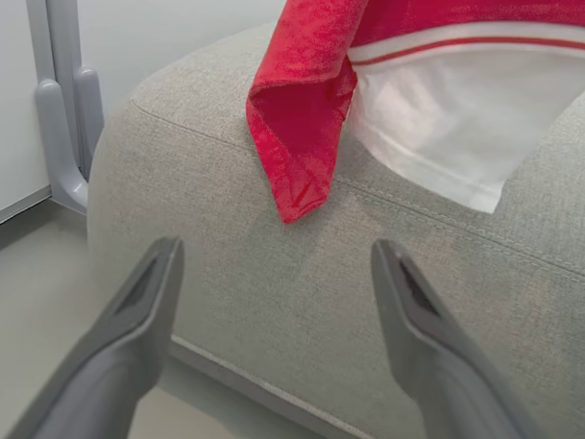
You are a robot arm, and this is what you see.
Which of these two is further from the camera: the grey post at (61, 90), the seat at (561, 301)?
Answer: grey post
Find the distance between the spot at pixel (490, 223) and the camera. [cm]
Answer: 32.8
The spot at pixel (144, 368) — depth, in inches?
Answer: 3.1
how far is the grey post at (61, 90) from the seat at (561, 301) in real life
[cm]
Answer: 64.0
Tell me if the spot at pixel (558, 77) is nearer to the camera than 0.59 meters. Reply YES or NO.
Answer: YES
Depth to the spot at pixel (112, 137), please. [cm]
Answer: 40.7
